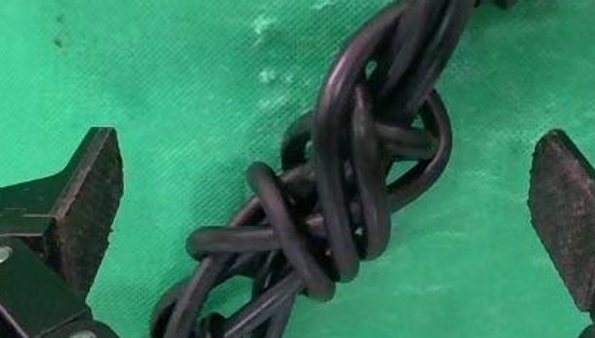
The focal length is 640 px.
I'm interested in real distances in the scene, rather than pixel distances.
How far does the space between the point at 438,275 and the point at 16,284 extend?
0.356 ft

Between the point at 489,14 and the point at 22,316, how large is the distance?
4.43 inches

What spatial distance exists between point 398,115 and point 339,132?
14 mm

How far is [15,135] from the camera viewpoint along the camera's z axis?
0.563 ft

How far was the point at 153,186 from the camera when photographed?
0.566ft

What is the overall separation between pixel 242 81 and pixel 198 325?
66 millimetres

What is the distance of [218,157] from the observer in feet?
0.546

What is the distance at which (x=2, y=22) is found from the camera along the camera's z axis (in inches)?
6.27

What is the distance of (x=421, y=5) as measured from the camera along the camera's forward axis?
118 mm

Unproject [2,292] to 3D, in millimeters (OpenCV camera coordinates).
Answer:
(-45, 19, 98)

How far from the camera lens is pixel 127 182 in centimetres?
17.3

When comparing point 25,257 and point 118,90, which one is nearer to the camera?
point 25,257

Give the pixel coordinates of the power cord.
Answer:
(370,155)

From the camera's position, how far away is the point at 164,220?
17.6 centimetres

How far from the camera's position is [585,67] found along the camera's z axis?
0.146 metres

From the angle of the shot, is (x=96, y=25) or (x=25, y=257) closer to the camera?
(x=25, y=257)

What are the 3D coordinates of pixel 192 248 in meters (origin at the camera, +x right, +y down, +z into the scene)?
(-0.025, 0.019, 0.154)

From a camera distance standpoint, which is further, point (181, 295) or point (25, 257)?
point (181, 295)
